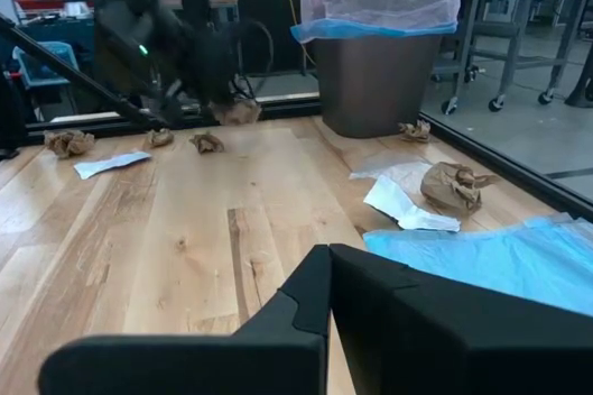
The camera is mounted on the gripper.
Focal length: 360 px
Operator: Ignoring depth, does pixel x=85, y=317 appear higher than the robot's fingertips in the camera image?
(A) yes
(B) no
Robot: B
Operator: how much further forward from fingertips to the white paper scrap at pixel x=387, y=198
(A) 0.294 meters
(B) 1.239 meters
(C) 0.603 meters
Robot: A
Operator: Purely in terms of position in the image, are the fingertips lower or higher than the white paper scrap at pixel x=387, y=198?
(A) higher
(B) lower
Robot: B
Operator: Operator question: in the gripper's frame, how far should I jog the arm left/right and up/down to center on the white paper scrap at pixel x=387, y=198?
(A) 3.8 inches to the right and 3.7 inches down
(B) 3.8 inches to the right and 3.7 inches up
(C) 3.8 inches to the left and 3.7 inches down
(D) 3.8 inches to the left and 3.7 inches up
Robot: A
